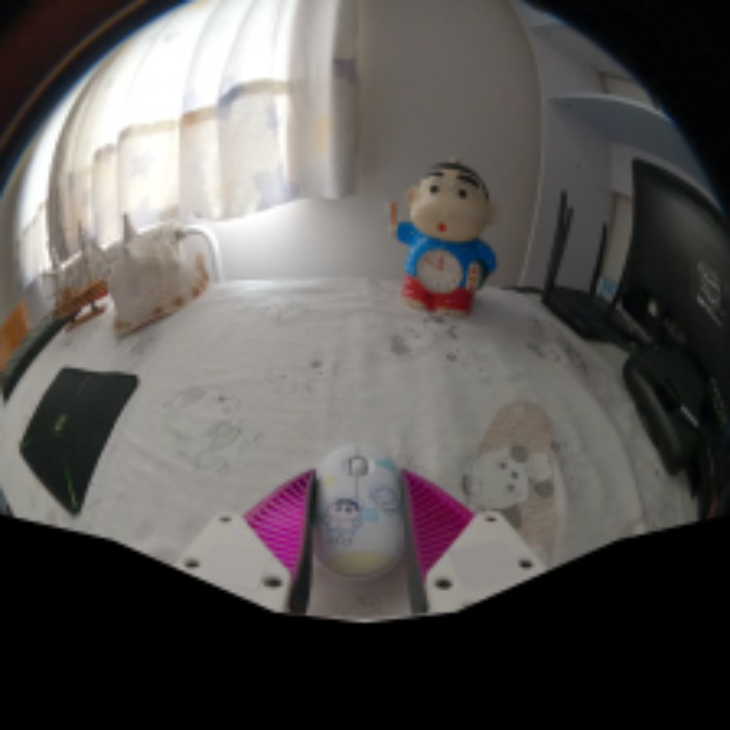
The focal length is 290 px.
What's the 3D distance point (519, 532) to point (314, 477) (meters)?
~0.161 m
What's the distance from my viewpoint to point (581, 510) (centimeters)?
16.7 cm from the camera.
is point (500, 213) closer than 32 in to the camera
yes
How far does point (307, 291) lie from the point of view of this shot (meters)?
Around 0.446 m.
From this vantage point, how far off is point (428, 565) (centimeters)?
About 7.2 cm.
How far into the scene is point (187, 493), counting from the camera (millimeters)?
I'd say 175 mm.
